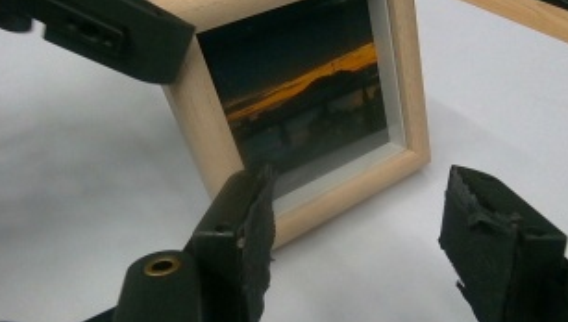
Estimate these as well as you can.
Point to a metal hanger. No metal hanger in view
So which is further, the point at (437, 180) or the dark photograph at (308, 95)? The point at (437, 180)
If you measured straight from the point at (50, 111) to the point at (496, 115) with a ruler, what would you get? ~31.2 cm
